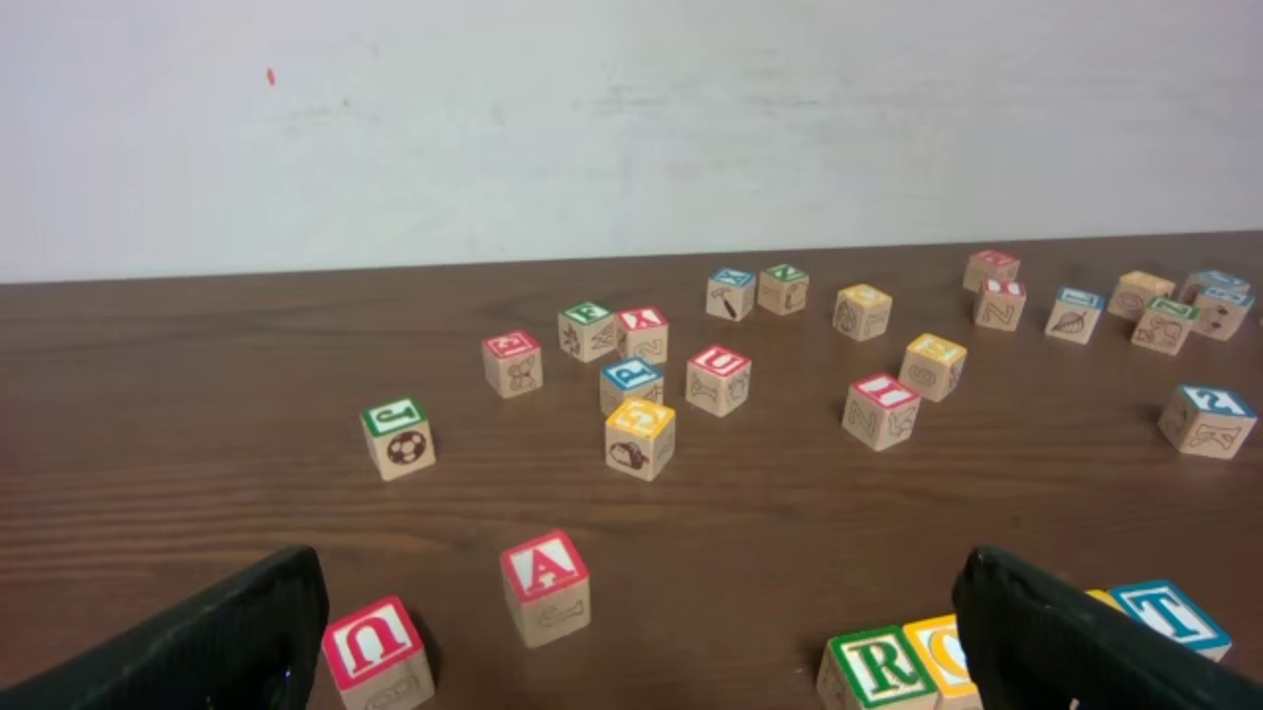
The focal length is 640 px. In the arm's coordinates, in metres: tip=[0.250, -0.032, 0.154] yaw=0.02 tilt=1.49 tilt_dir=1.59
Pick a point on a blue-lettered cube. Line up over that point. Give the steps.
Blue-lettered cube: pixel (1155, 602)
Spot straight below the gripper: below the image
Gap right in the image ~ 0.210 m
Gap up in the image ~ 0.104 m
Image right, in the arm's axes = (cos(yaw), sin(yaw)) = (cos(0.02), sin(0.02)) = (1.000, 0.020)
Image up, in the arm's axes = (-sin(yaw), cos(yaw)) = (-0.020, 1.000)
Move = gap right * image right + gap up * image up = 0.210 * (1.000, 0.020) + 0.104 * (-0.020, 1.000) = (0.208, 0.108) m
Goal = tip + move = (0.250, -0.032) + (0.208, 0.108) = (0.458, 0.076) m
Length of the move = sqrt(0.208**2 + 0.108**2) = 0.234 m
Lined up already (within 0.02 m)? 0.234 >= 0.02, so no
